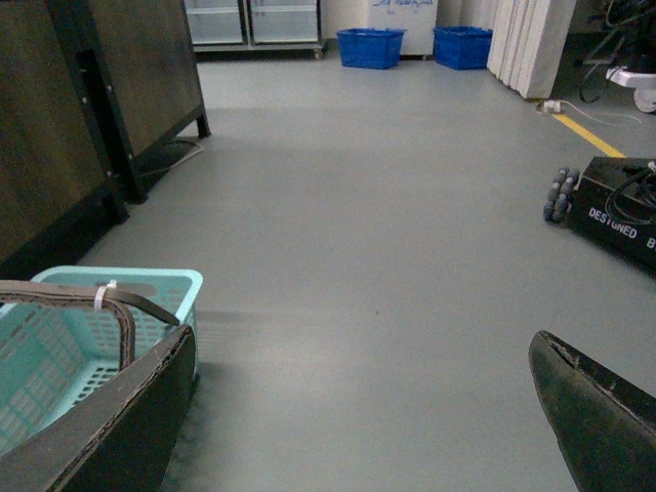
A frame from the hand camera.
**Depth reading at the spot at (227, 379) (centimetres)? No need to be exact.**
Somewhere near 73 centimetres.

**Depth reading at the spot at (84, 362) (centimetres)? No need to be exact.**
Somewhere near 74 centimetres.

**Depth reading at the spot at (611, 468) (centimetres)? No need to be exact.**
Somewhere near 7 centimetres.

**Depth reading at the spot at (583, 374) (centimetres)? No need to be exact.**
Somewhere near 8 centimetres.

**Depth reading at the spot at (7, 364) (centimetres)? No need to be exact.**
Somewhere near 59 centimetres.

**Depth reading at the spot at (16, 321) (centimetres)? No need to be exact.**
Somewhere near 60 centimetres.

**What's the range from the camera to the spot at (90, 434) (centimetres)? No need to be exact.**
Close to 6 centimetres.

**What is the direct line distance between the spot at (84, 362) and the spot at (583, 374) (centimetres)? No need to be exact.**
About 84 centimetres.

